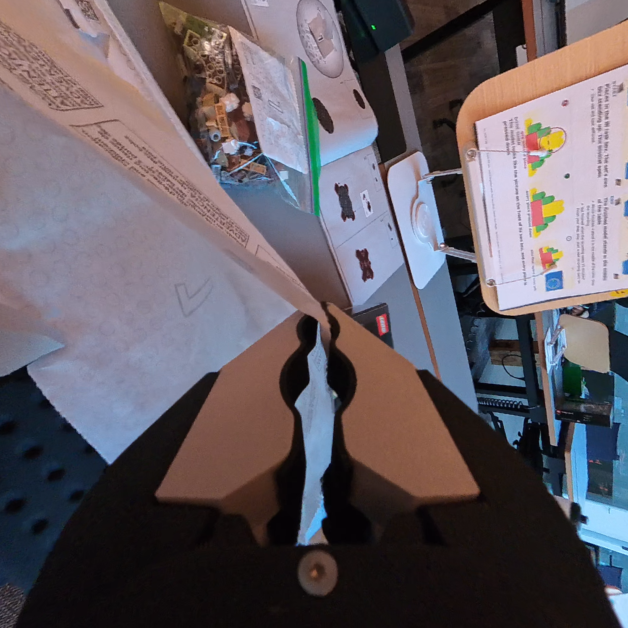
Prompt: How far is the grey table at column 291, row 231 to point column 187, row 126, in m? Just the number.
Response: 0.144

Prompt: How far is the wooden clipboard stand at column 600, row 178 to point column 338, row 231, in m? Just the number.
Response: 0.352

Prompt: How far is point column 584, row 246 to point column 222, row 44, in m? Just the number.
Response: 0.520

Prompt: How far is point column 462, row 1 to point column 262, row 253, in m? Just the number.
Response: 3.826

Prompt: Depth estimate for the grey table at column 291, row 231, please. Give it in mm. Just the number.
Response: 411

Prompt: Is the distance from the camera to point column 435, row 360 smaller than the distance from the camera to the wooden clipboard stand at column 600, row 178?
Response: Nope.

